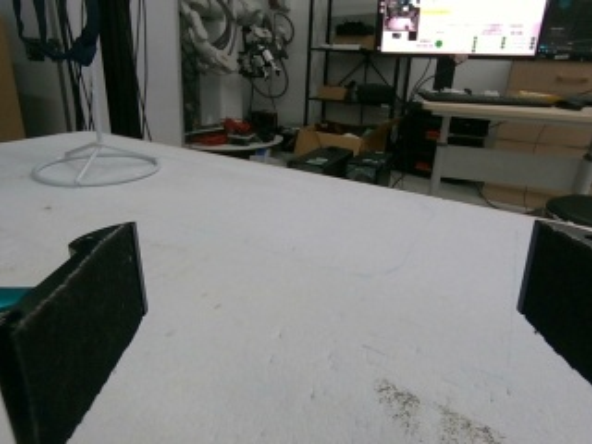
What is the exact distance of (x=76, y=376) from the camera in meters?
0.063

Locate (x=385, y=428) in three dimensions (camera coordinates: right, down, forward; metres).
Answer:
(0.036, 0.084, 0.163)

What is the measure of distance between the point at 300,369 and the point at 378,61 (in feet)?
10.585

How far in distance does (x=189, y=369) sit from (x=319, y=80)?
3.384 metres

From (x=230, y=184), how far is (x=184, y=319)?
0.243 m

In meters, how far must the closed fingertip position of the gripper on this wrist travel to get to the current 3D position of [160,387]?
0.112

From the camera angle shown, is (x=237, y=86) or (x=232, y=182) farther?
(x=237, y=86)

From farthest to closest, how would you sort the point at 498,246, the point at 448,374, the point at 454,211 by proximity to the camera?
the point at 454,211
the point at 498,246
the point at 448,374

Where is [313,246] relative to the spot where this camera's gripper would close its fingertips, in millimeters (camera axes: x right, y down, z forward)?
(6, 11, 198)

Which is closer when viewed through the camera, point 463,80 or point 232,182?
point 232,182

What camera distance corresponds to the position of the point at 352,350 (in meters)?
0.204

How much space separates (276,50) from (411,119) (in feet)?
3.769

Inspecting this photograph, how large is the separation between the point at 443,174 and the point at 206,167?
152.8 cm

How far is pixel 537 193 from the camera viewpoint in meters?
2.271

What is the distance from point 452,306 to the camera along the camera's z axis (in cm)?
24.6

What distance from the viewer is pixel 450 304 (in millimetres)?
247

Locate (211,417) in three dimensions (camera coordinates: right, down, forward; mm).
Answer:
(-34, 80, 163)

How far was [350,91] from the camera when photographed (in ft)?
9.992

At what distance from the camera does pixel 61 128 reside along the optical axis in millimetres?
2033

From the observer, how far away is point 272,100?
11.609 feet

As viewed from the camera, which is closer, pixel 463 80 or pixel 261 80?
pixel 463 80

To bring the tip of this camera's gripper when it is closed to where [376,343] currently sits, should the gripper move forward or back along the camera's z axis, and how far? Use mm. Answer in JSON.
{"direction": "forward", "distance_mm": 97}

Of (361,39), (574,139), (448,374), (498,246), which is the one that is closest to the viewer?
(448,374)

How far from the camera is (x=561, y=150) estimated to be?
2096mm

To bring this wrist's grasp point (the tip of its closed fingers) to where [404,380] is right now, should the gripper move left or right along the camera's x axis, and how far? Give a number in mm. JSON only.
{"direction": "right", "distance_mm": 43}

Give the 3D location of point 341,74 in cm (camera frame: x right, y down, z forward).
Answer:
(36.7, -119.6, 326.4)

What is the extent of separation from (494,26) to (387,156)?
2.206ft
